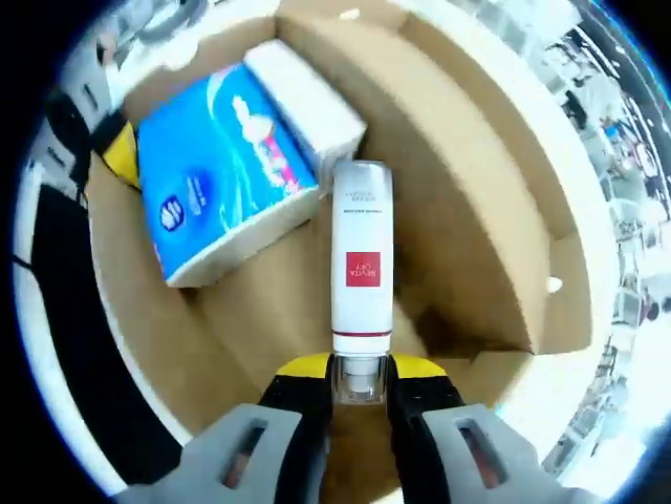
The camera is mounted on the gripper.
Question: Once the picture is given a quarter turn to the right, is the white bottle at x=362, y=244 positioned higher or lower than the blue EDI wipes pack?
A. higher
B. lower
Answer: B

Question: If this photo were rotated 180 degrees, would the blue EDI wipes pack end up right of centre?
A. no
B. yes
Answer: B

